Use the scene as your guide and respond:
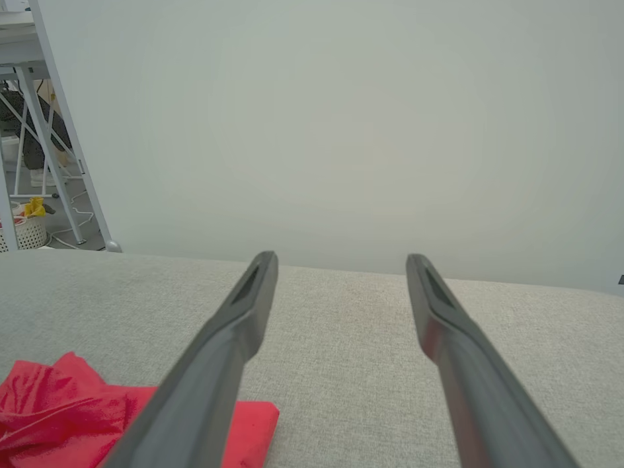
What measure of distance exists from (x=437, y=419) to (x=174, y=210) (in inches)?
27.36

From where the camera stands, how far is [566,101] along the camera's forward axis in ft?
1.48

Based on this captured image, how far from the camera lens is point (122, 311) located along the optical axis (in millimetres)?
388

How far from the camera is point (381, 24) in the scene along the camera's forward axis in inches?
18.87

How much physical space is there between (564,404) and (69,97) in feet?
3.21

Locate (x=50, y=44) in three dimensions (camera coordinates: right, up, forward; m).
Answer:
(-0.545, 0.395, 0.678)

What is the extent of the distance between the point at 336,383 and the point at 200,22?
0.61m

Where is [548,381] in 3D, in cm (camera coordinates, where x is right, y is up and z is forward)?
(20.6, -12.9, 26.9)

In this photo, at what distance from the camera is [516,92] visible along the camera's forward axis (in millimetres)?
465

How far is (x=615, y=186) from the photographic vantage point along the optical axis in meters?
0.47

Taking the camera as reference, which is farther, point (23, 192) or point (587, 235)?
point (23, 192)

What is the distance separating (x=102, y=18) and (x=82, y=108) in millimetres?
202

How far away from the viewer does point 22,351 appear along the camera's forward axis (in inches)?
13.17

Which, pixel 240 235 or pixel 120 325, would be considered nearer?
pixel 120 325

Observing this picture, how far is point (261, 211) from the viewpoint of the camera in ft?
2.26

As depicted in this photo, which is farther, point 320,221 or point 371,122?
point 320,221

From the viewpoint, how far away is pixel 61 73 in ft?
2.30
